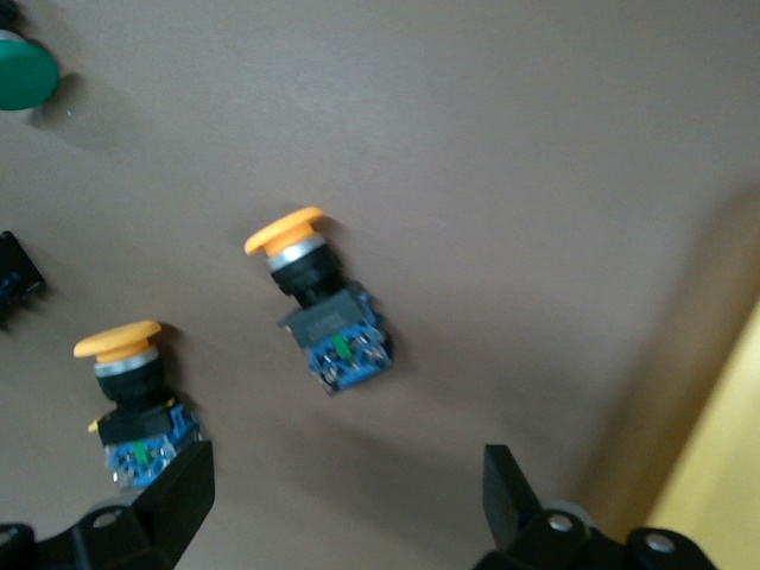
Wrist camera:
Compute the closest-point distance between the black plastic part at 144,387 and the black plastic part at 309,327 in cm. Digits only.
7
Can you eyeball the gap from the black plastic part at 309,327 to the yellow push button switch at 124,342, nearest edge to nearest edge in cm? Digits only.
7
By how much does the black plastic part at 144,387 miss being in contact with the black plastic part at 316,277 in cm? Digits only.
8
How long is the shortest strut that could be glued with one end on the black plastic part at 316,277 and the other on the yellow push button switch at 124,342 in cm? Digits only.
7
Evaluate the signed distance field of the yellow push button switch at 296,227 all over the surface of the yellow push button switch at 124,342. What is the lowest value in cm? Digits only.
6
